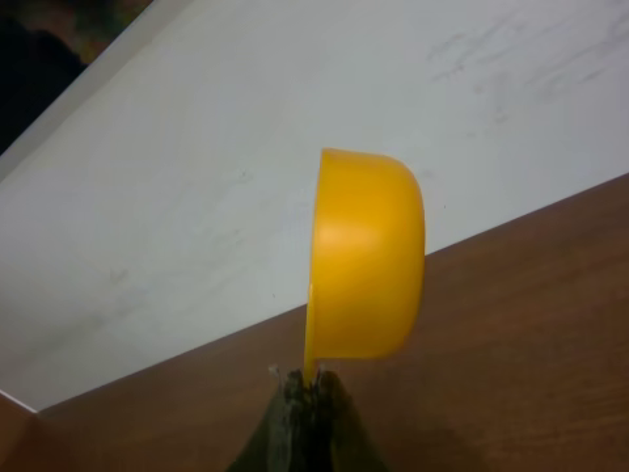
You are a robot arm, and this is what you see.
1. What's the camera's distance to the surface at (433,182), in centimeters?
46.4 centimeters from the camera.
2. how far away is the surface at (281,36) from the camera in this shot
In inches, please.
Its depth is about 15.8 inches.
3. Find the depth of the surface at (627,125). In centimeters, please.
Depth: 39.8 centimeters.
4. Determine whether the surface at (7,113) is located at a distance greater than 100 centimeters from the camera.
no
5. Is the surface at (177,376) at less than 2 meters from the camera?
yes
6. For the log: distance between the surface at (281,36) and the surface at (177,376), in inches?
Estimated: 20.5 inches.
